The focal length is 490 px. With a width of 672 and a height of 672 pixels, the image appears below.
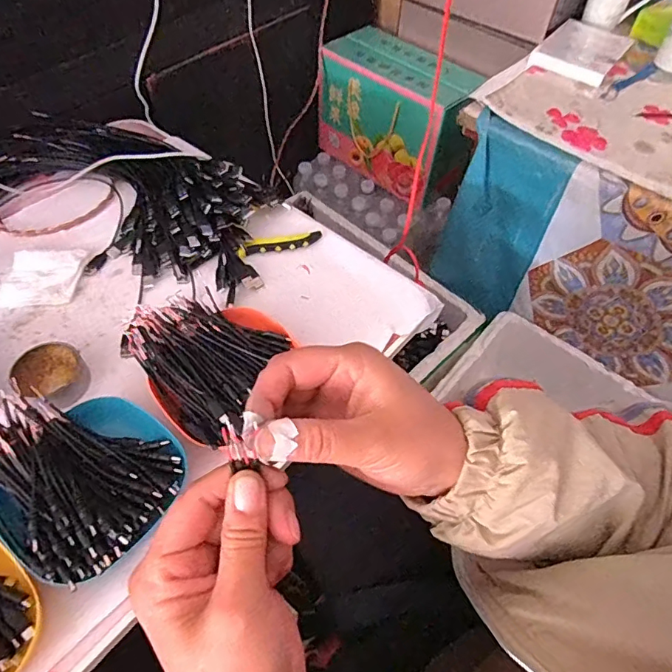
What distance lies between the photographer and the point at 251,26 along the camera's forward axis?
84.6cm

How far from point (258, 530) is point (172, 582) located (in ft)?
0.135

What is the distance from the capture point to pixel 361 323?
0.549m

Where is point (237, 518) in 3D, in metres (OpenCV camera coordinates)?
(-0.045, 0.084, 0.226)

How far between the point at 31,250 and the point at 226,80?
493 mm

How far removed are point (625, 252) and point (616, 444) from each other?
533 mm

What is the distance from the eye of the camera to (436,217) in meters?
1.092

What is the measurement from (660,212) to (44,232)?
802 mm

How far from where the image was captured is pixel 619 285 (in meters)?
0.772

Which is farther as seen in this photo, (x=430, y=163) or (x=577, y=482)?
(x=430, y=163)

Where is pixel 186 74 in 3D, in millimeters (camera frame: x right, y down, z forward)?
(-250, -437, 824)

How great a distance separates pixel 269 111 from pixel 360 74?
0.652 feet

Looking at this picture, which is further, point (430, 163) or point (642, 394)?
point (430, 163)

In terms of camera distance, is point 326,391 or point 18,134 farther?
point 18,134

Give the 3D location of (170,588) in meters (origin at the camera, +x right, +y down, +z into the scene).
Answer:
(-0.071, 0.109, 0.212)

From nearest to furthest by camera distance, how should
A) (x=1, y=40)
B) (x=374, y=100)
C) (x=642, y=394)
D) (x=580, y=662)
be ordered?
(x=580, y=662), (x=1, y=40), (x=642, y=394), (x=374, y=100)

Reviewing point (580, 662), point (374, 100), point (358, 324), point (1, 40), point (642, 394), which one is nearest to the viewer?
point (580, 662)

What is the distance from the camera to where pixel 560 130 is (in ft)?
2.449

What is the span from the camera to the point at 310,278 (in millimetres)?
582

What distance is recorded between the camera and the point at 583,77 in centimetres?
81.6

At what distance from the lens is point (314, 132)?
3.766 feet

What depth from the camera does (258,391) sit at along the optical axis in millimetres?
242

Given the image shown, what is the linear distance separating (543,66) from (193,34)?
0.587m
